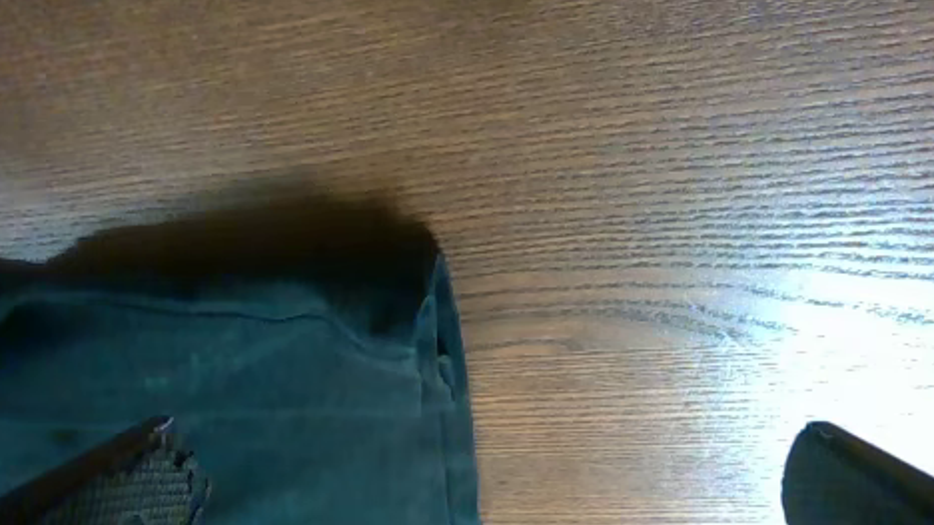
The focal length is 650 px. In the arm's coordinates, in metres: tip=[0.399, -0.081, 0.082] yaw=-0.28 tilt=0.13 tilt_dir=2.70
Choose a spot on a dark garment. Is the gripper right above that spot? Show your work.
Dark garment: pixel (20, 358)
Going straight down, the gripper lands at: (530, 212)
Gap right in the picture: about -0.177 m
Gap up in the picture: about -0.065 m
Picture right, in the arm's axes = (cos(yaw), sin(yaw)) = (cos(-0.28), sin(-0.28)) = (0.961, -0.276)
Picture up, in the arm's axes = (-sin(yaw), cos(yaw)) = (0.276, 0.961)
Move = gap right * picture right + gap up * picture up = -0.177 * (0.961, -0.276) + (-0.065) * (0.276, 0.961) = (-0.188, -0.014) m
Goal = tip + move = (0.399, -0.081) + (-0.188, -0.014) = (0.211, -0.095) m
Length of the move = sqrt((-0.188)^2 + (-0.014)^2) = 0.189 m
Lined up (within 0.02 m)? 0.189 >= 0.02, so no
